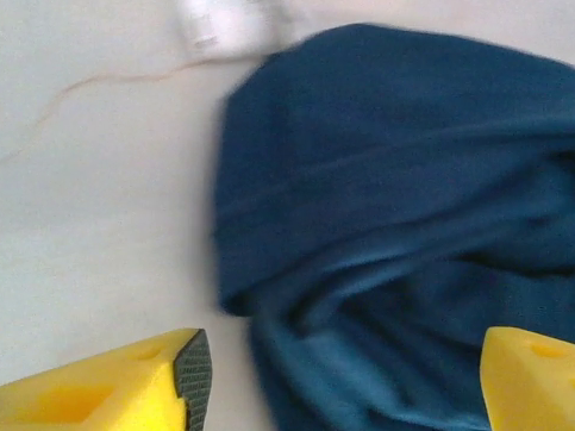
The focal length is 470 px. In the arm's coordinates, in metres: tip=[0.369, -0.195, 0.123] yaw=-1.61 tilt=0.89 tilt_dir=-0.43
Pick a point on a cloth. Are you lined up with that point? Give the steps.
Cloth: pixel (425, 189)
Going straight down, the gripper lands at: (231, 352)
Offset right in the picture ≈ 0.049 m
Offset up in the picture ≈ 0.053 m
Picture right, in the arm's axes = (cos(yaw), sin(yaw)) = (cos(-1.61), sin(-1.61)) = (-0.039, -0.999)
Picture up, in the arm's axes = (-sin(yaw), cos(yaw)) = (0.999, -0.039)
Move = offset right × picture right + offset up × picture up = 0.049 × (-0.039, -0.999) + 0.053 × (0.999, -0.039) = (0.051, -0.051) m
Target = tip + move = (0.369, -0.195) + (0.051, -0.051) = (0.420, -0.246) m
Length of the move = √(0.051² + (-0.051)²) = 0.072 m
Lined up (within 0.02 m)? 0.072 ≥ 0.02, so no
